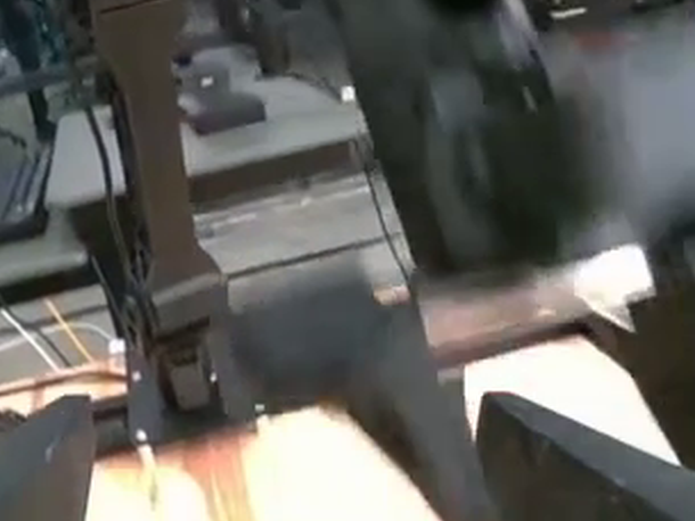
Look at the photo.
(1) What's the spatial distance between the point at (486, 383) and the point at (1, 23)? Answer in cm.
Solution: 336.5
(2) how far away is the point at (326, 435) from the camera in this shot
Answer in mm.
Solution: 631
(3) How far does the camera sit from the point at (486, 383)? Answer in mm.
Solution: 676
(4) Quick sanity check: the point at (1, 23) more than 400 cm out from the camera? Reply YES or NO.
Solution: NO.
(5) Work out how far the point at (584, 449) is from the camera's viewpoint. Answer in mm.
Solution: 88
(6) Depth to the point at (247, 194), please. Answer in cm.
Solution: 98.7
